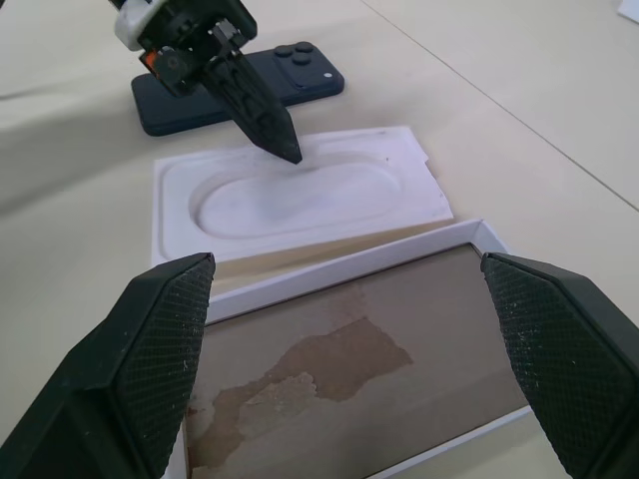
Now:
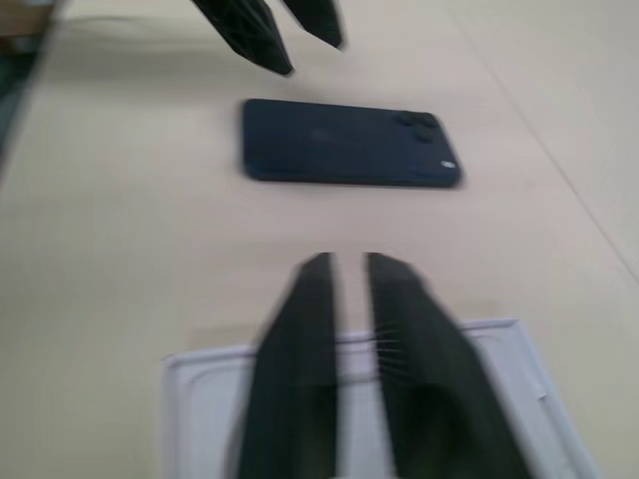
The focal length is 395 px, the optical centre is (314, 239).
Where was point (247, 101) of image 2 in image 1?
[135, 81]
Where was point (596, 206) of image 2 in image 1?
[464, 78]
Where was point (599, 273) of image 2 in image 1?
[474, 126]
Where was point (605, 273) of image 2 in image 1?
[480, 124]
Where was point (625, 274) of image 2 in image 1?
[497, 121]
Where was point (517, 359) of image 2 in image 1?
[410, 203]
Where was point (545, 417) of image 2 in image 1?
[440, 235]
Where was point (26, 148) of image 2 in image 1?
out of view
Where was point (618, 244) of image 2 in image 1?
[488, 101]
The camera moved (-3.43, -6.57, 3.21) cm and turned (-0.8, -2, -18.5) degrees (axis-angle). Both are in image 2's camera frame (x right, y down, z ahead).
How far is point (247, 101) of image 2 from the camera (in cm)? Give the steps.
Match in image 1: (135, 81)
Lens distortion: small
Corrected for the turn = (135, 81) rotated by (0.8, 2, 18.5) degrees = (210, 30)
Disparity in y = 30 − 101 = -71 px
Pixels from centre = 30 − 239 = -209 px
Depth = (focal length × move down − pixels from centre × move ahead) ÷ disparity = (395 × (-6.57) − (-209) × 3.21) ÷ (-71) = (-2595.15 − (-670.89)) ÷ (-71) = -1924.26 ÷ (-71) = 27.1 cm
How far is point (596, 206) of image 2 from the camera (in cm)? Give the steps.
Match in image 1: (464, 78)
Lens distortion: small
Corrected for the turn = (464, 78) rotated by (0.8, 2, 18.5) degrees = (526, 128)
Disparity in y = 128 − 206 = -78 px
Pixels from centre = 128 − 239 = -111 px
Depth = (focal length × move down − pixels from centre × move ahead) ÷ disparity = (395 × (-6.57) − (-111) × 3.21) ÷ (-78) = (-2595.15 − (-356.31)) ÷ (-78) = -2238.84 ÷ (-78) = 28.7 cm
